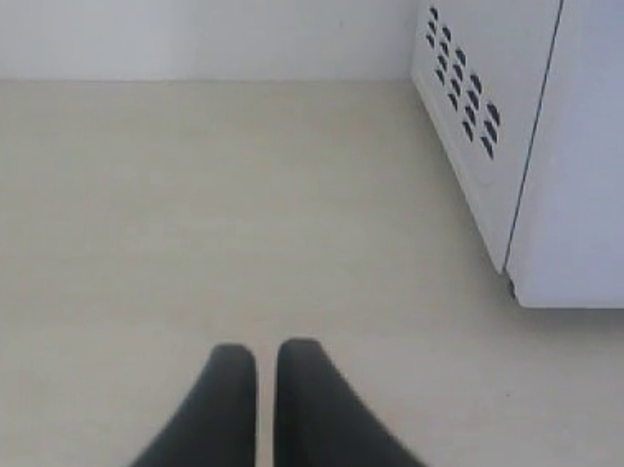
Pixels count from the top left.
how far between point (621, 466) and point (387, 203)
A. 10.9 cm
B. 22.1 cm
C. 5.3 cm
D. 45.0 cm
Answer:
B. 22.1 cm
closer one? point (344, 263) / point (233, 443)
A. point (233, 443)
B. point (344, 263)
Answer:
A. point (233, 443)
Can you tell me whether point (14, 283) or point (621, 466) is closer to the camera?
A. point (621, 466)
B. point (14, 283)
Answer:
A. point (621, 466)
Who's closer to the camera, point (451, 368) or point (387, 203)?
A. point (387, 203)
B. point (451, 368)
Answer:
B. point (451, 368)
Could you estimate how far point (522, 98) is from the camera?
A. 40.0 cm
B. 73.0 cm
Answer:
A. 40.0 cm
